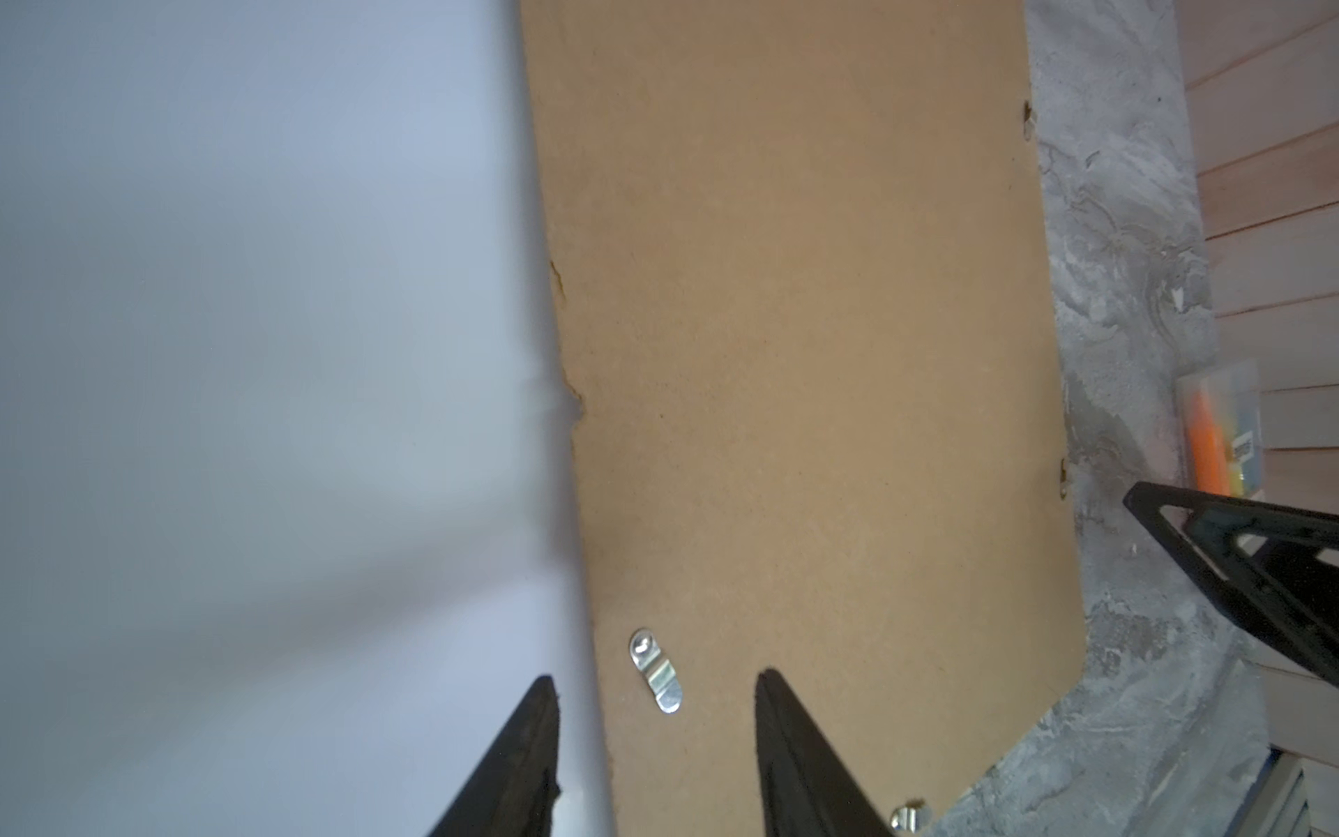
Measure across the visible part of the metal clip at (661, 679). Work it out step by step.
Physical size ≈ 2.9 cm
Opposite edges: (634, 632), (678, 708)
Apparent size = √((678 − 634)² + (708 − 632)²) = 88 px
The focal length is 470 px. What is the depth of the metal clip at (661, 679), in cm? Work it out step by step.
Distance from the camera = focal length × physical size / apparent size = 470 × 2.9 / 88 = 15.5 cm
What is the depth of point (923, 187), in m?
0.218
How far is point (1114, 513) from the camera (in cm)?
30.3
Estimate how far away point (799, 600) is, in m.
0.173
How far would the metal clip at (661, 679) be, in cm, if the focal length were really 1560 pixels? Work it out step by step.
Distance from the camera = focal length × physical size / apparent size = 1560 × 2.9 / 88 = 51.4 cm
